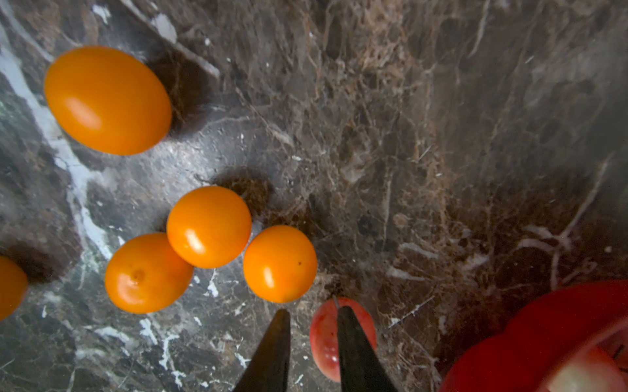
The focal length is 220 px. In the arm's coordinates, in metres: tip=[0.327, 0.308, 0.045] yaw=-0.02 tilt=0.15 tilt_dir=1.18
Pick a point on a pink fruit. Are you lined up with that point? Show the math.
Pink fruit: at (321, 335)
Going straight down, the gripper lands at: (311, 271)
Error right in the image ≈ 0.004 m
Error up in the image ≈ -0.017 m
Image right, in the arm's axes = (cos(yaw), sin(yaw)) = (cos(-0.02), sin(-0.02)) = (1.000, -0.020)
Image up, in the arm's axes = (-sin(yaw), cos(yaw)) = (0.020, 1.000)
Move = error right · image right + error up · image up = 0.004 · (1.000, -0.020) + (-0.017) · (0.020, 1.000) = (0.004, -0.017) m
Target = tip + move = (0.327, 0.308) + (0.004, -0.017) = (0.331, 0.291) m
Length of the move = √(0.004² + (-0.017)²) = 0.017 m
Lined up (within 0.02 m)? 0.017 < 0.02, so yes
